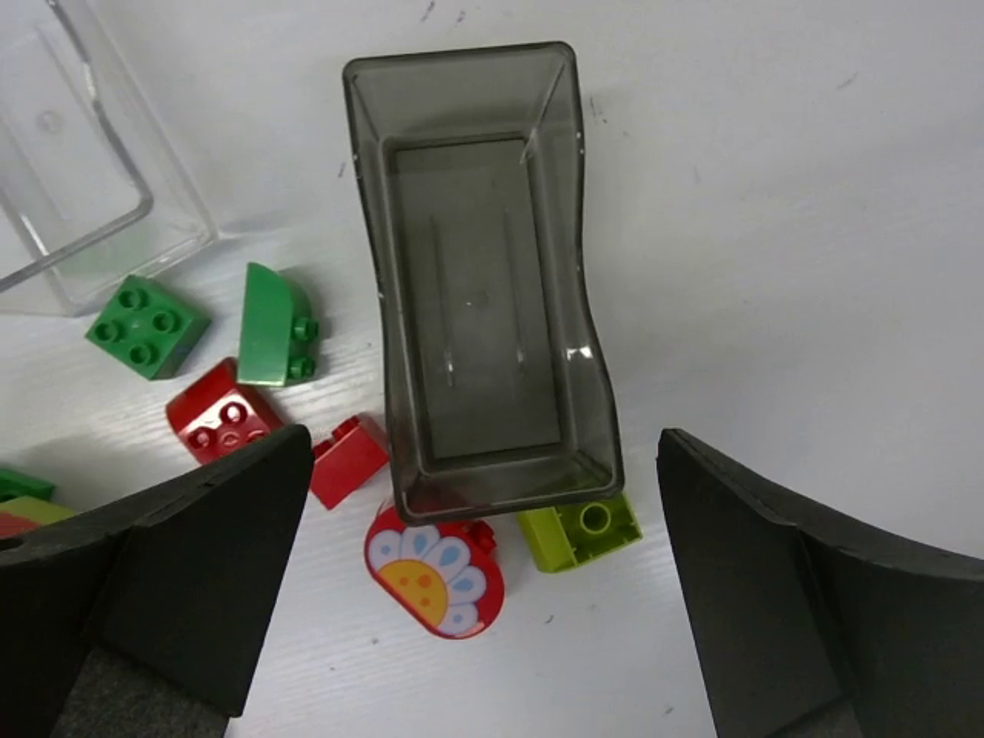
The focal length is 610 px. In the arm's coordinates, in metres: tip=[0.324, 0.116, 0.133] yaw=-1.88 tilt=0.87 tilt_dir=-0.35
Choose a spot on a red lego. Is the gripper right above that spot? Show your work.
Red lego: pixel (217, 415)
Spot straight below the gripper: (481, 406)
Offset right in the image ≈ -0.106 m
Offset up in the image ≈ -0.002 m
Image right, in the arm's axes = (cos(yaw), sin(yaw)) = (cos(-1.88), sin(-1.88)) = (-0.304, -0.953)
Image up, in the arm's axes = (-sin(yaw), cos(yaw)) = (0.953, -0.304)
Move = offset right × image right + offset up × image up = -0.106 × (-0.304, -0.953) + (-0.002) × (0.953, -0.304) = (0.030, 0.102) m
Goal = tip + move = (0.324, 0.116) + (0.030, 0.102) = (0.354, 0.218) m
Distance to move = √(0.030² + 0.102²) = 0.106 m
Lined up (within 0.02 m)? 0.106 ≥ 0.02, so no
